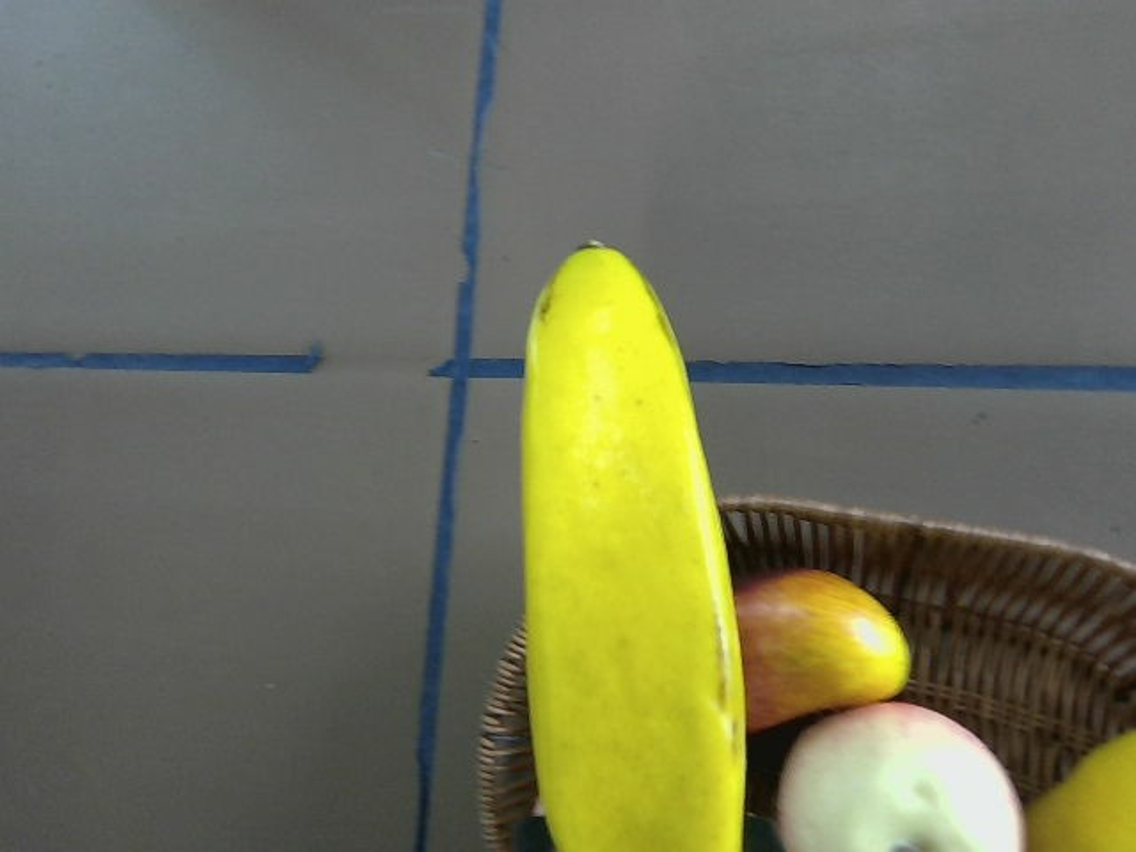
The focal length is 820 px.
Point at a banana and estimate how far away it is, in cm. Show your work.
Pixel: (636, 702)
Opposite edges: (523, 551), (722, 545)
Size in pixels = √((722 − 523)² + (551 − 545)²) = 199 px
Real size ≈ 4.0 cm
Distance = focal length × real size / size in pixels = 820 × 4.0 / 199 = 16.5 cm
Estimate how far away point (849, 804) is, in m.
0.272
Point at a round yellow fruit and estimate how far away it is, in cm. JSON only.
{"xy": [1087, 815], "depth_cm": 26.9}
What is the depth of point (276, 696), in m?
0.438
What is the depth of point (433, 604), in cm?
41.5
